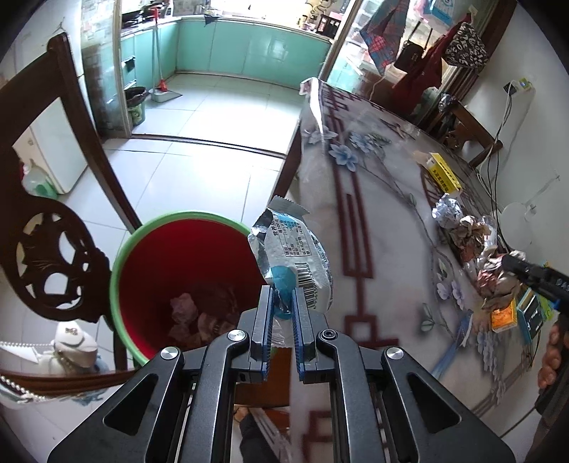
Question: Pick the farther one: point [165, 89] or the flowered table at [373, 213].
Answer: The farther one is point [165, 89].

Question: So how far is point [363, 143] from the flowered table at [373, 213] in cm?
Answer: Best guess: 18.9 cm.

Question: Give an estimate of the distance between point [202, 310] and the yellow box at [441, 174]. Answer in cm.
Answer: Around 62.7 cm.

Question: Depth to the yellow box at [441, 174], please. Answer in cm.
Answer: 40.0 cm or so.

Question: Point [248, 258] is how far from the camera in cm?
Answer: 35.1 cm from the camera.

